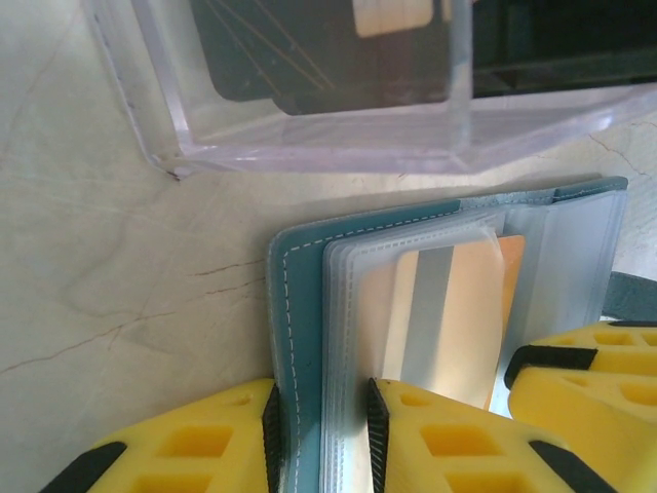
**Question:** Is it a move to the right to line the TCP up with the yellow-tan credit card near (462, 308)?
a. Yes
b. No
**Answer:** a

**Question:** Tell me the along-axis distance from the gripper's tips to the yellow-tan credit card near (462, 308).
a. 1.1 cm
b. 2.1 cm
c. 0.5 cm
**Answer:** b

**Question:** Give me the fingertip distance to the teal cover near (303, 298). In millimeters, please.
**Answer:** 28 mm

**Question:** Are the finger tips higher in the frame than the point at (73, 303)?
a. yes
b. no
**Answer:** b

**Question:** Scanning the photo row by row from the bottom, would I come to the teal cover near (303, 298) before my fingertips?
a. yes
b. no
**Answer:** b

